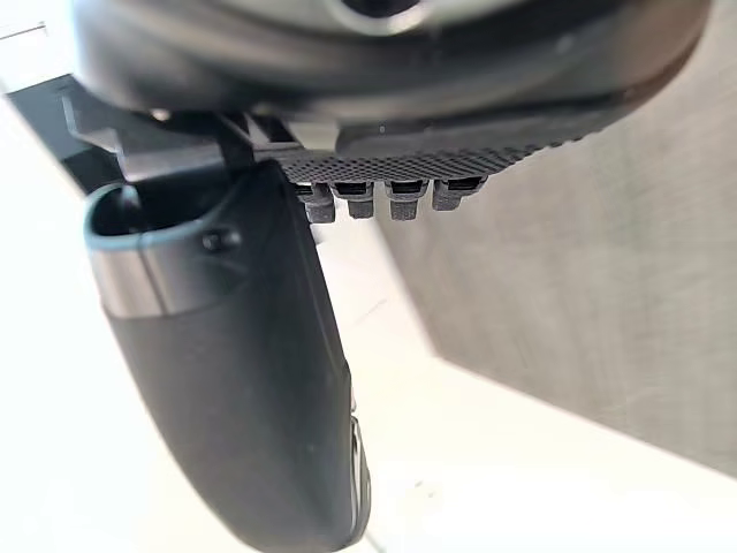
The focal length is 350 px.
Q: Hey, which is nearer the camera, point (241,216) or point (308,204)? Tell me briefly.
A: Point (241,216).
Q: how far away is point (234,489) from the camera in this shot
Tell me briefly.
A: Estimated at 0.066 meters.
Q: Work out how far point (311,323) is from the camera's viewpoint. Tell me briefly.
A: Roughly 0.064 meters.
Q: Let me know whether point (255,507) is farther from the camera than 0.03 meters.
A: yes
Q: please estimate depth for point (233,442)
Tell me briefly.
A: Close to 0.060 meters.
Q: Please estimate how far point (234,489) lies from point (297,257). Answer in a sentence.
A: It's about 0.045 meters.
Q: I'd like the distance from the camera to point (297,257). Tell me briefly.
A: Looks like 0.061 meters.
